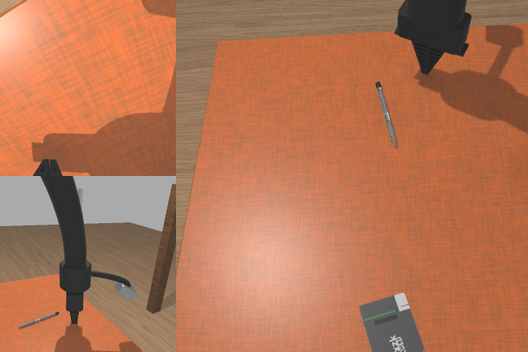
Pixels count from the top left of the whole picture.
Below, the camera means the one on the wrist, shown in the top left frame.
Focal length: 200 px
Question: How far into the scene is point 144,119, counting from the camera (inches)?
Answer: Depth: 5.4 inches.

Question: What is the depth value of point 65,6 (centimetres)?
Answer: 10.2 centimetres or so.

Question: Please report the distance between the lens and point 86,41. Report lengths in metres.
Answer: 0.111 metres.

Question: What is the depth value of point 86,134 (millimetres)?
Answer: Maybe 138 millimetres.

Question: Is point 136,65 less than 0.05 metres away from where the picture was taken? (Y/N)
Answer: N

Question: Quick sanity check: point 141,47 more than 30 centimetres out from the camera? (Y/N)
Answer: N

